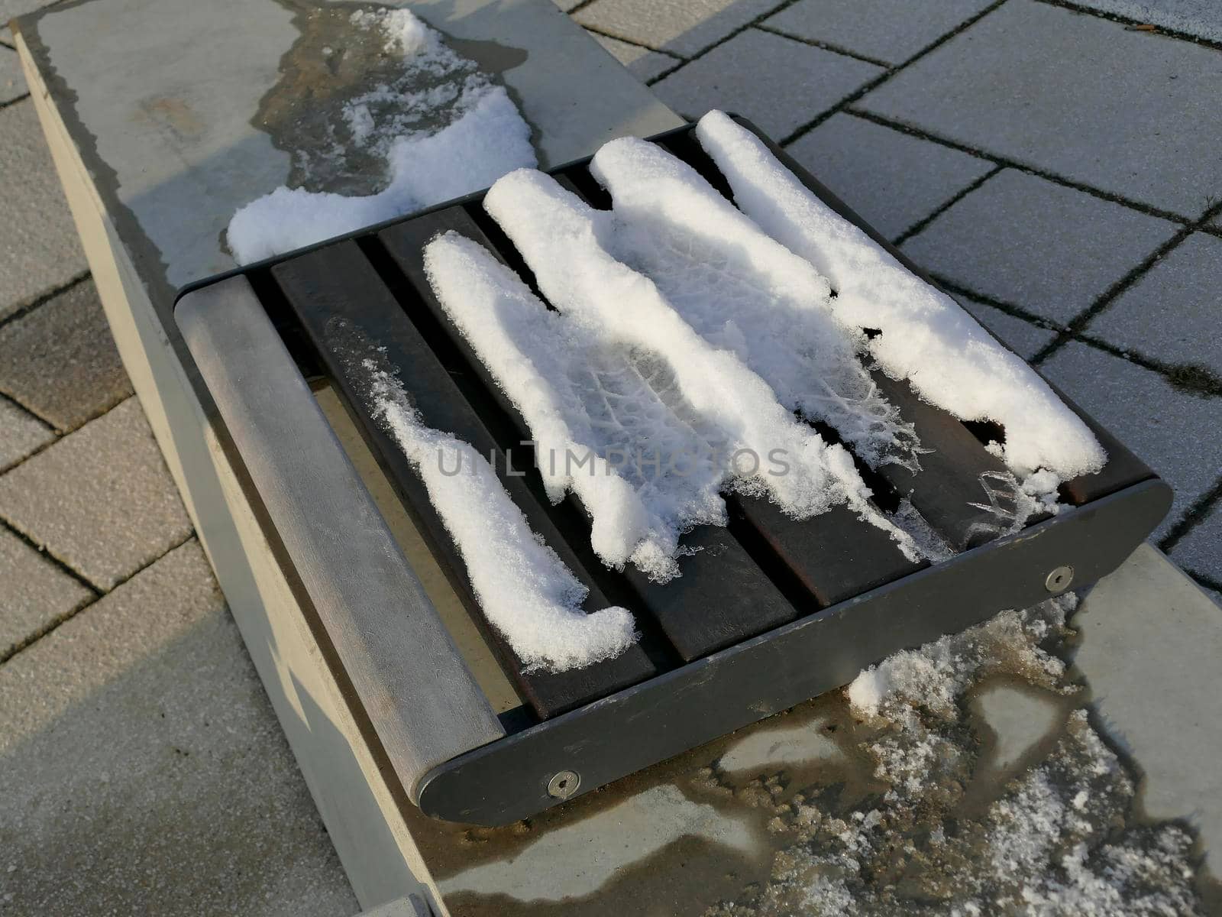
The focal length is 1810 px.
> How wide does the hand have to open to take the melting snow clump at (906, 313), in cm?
About 6.0cm across.
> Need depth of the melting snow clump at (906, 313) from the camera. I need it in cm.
It's roughly 123.5cm from the lens.
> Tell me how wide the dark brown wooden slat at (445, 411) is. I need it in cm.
I'd say 7.2cm.
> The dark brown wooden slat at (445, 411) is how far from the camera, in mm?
Close to 1234mm.
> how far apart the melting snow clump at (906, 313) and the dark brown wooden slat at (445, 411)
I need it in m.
I get 0.321m.
